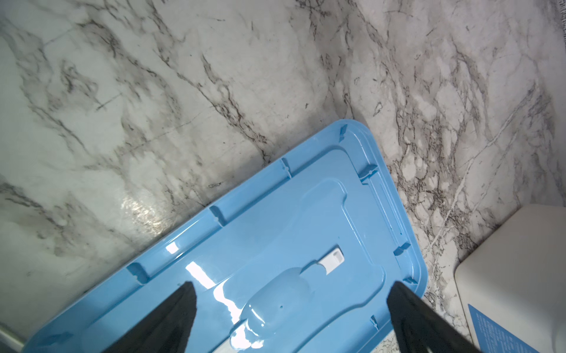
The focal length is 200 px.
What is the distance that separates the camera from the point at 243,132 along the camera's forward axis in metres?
0.18

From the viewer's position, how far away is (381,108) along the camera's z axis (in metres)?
0.22

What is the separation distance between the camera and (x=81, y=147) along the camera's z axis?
14.6 centimetres

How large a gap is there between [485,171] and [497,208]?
6.9 centimetres

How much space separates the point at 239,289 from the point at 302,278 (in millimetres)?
65

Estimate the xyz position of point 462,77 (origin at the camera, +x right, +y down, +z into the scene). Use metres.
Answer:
(0.216, -0.124, 0.250)

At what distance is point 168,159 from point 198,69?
0.240ft

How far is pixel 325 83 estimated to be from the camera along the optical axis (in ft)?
0.64

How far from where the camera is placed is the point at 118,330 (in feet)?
0.53

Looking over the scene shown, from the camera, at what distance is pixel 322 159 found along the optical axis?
0.20m

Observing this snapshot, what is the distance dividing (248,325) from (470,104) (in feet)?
1.20

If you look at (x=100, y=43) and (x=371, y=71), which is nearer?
(x=100, y=43)

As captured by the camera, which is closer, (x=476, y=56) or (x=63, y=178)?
(x=63, y=178)

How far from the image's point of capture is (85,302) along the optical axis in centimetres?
14.8

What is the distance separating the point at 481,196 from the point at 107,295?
0.45m

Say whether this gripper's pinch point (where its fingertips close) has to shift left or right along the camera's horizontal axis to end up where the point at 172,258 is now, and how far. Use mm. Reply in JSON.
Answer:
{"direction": "left", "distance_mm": 100}

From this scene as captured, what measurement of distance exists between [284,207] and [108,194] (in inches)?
5.61

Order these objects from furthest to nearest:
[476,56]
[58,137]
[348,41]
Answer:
[476,56] → [348,41] → [58,137]

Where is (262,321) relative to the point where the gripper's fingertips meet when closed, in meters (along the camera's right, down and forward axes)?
(-0.029, 0.083, 0.108)

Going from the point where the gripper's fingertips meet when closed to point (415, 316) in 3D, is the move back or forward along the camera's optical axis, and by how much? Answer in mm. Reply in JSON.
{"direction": "back", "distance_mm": 21}

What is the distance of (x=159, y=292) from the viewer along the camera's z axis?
0.17m

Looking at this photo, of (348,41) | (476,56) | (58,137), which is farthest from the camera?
(476,56)

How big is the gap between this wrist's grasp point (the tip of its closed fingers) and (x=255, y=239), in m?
0.10

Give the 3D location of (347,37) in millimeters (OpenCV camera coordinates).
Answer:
(55, -134, 196)

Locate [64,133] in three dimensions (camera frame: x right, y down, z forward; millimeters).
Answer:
(-163, -32, 142)

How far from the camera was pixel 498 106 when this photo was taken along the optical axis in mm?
276

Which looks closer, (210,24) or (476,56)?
(210,24)
